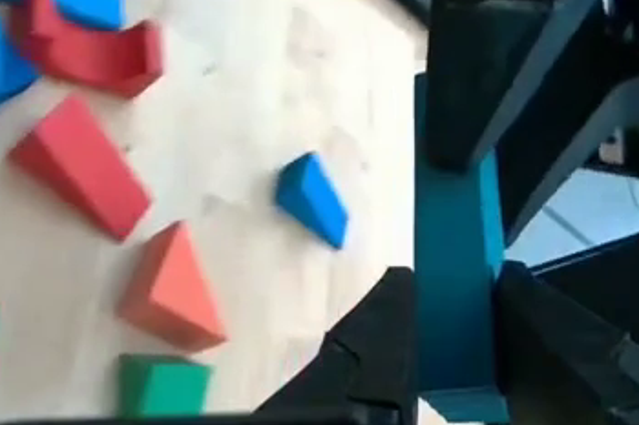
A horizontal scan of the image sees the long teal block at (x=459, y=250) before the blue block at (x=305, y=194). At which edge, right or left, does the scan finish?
Left
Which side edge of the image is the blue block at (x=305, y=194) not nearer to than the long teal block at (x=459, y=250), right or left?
Right
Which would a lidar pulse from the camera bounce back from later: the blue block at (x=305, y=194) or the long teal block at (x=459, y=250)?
The blue block
